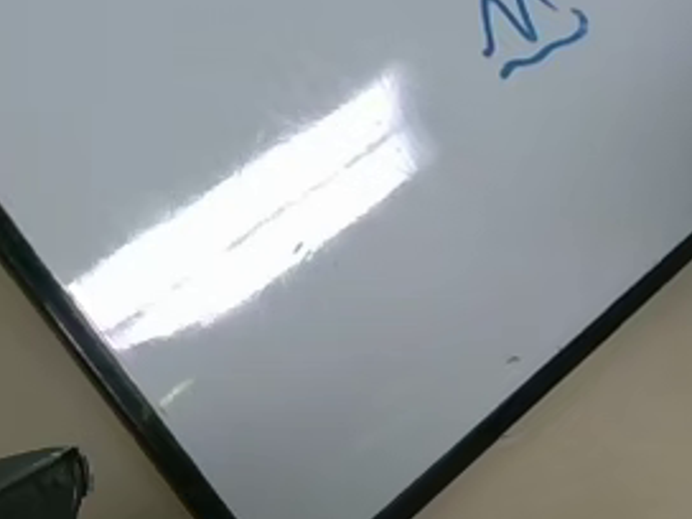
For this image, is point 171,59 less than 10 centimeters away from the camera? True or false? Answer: False.
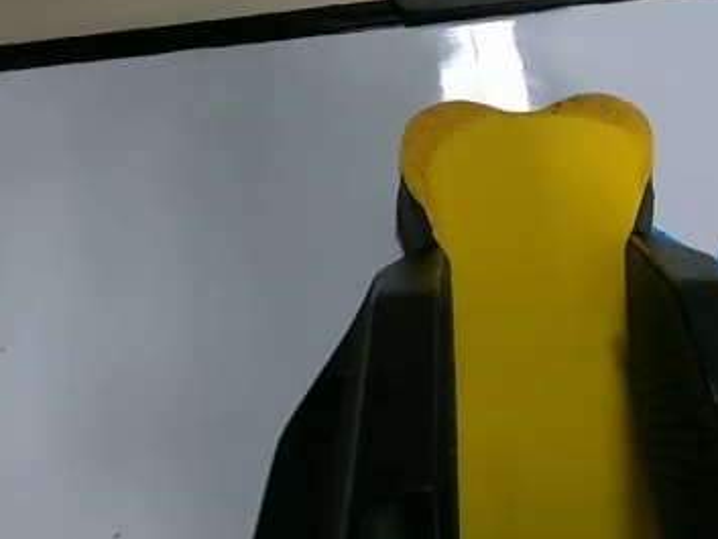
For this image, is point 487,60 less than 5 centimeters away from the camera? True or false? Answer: False.
